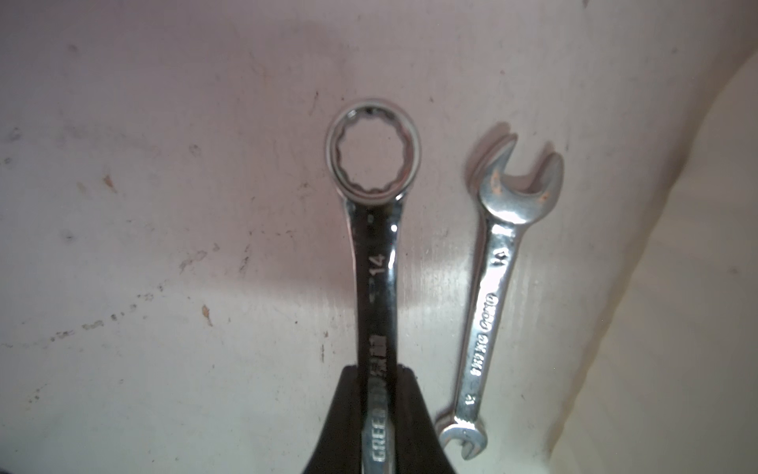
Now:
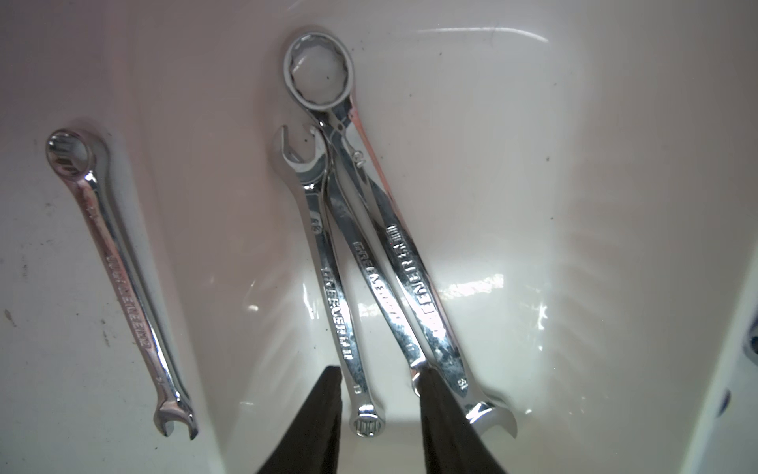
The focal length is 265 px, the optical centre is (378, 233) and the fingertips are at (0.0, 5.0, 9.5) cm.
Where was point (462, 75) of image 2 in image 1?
out of view
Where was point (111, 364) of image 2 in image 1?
[318, 380]
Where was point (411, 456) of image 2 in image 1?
out of view
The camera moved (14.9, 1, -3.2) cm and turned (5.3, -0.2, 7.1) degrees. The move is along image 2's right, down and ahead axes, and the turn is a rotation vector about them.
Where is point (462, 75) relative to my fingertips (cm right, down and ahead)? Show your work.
In image 1: out of view, so can't triangulate
Depth by eye ≈ 11.4 cm
Right of the camera ≈ 3.6 cm
Down from the camera ≈ -6.4 cm
From the fingertips = (right, down, depth) − fingertips = (3.6, -6.4, 11.4) − (0.0, 5.0, 9.5) = (3.6, -11.4, 1.9) cm
Would closing now pinch that exact spot? no
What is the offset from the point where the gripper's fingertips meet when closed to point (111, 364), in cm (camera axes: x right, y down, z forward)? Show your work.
In image 1: (318, 380)
Lens distortion: small
Without the rotation = (318, 380) rotated by (-5.3, 0.2, -7.1) degrees = (337, 421)
Shift in x = 337 − 111 = 226 px
Pixels from centre = 337 − 378 = -41 px
Depth = (focal length × move right − pixels from centre × move ahead) / shift = (265 × 14.9 − (-41) × (-3.2)) / 226 = (3948.5 − 131.2) / 226 = 3817.3 / 226 = 16.9 cm
Right of the camera ≈ -17.1 cm
Down from the camera ≈ 7.9 cm
From the fingertips = (right, down, depth) − fingertips = (-17.1, 7.9, 16.9) − (0.0, 5.0, 9.5) = (-17.1, 2.9, 7.4) cm
Would closing now pinch that exact spot? no
